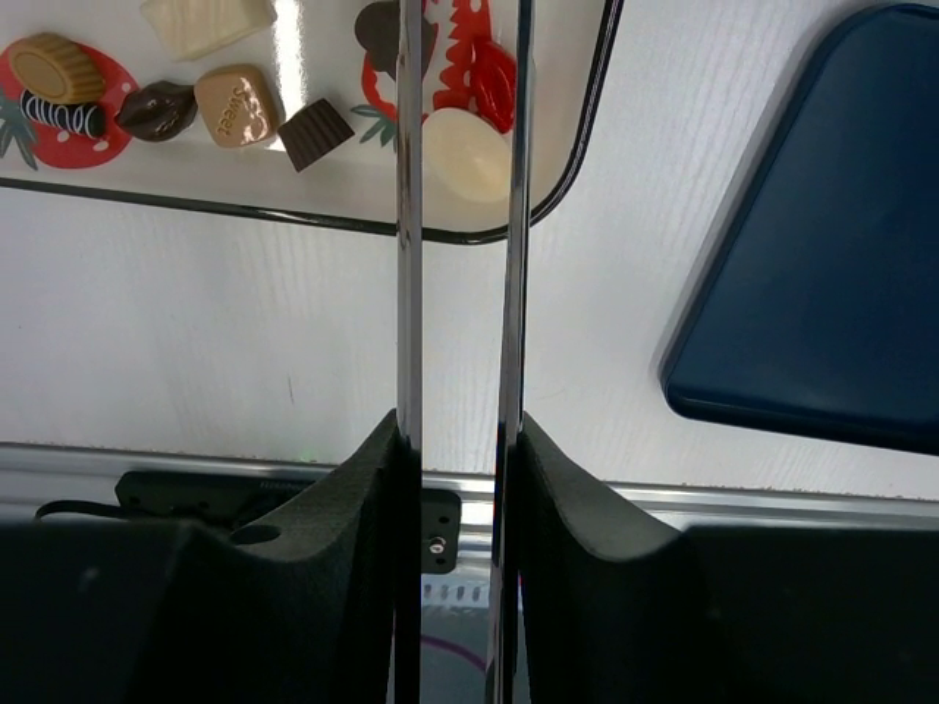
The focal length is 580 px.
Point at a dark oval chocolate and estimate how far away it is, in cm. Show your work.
Pixel: (157, 110)
Edge pixels: (123, 128), (194, 96)
Size in pixels = √((194 - 123)² + (128 - 96)²) = 78 px
Actual size ≈ 2.9 cm
Distance = focal length × actual size / size in pixels = 580 × 2.9 / 78 = 21.6 cm
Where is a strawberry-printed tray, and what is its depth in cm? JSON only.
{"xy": [311, 57], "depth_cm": 20.5}
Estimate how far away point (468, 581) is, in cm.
38.6
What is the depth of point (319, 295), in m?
0.264
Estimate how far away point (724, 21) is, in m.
0.200
